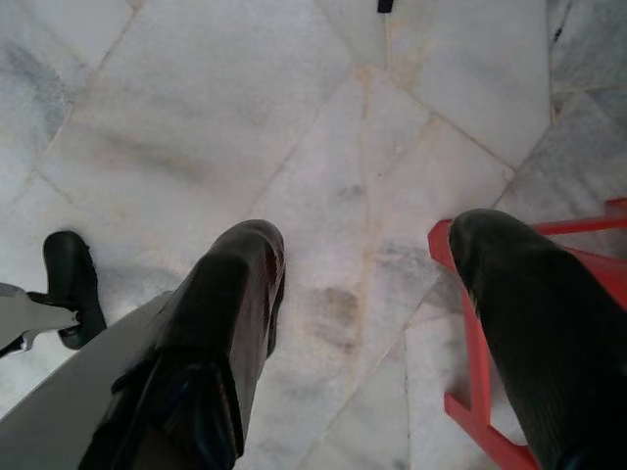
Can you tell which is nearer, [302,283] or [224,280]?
[224,280]

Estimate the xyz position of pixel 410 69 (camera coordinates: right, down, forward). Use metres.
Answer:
(0.146, -0.251, 0.620)

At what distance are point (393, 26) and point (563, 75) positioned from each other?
0.283 meters

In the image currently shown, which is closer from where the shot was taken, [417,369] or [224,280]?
[224,280]

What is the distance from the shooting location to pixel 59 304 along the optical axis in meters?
0.566

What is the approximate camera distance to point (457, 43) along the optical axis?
61.8cm

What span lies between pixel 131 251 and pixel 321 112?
37.8 cm

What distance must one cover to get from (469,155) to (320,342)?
1.287 ft

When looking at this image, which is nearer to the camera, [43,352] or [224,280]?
[224,280]

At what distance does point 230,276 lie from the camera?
0.067 metres

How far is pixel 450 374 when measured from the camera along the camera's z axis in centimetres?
68.2

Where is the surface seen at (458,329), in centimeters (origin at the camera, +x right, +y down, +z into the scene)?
(24.1, 16.9, 67.4)

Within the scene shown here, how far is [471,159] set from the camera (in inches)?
25.15

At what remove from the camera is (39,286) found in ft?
2.101

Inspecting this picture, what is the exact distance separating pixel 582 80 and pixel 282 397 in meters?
0.712

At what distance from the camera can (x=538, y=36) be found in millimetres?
623

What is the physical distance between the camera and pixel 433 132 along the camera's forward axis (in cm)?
63.2

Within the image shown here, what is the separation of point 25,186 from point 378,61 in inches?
23.26

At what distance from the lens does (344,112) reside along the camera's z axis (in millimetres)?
625

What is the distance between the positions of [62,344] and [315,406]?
0.435 metres

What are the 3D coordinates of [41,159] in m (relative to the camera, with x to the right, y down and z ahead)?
(-0.435, -0.111, 0.621)
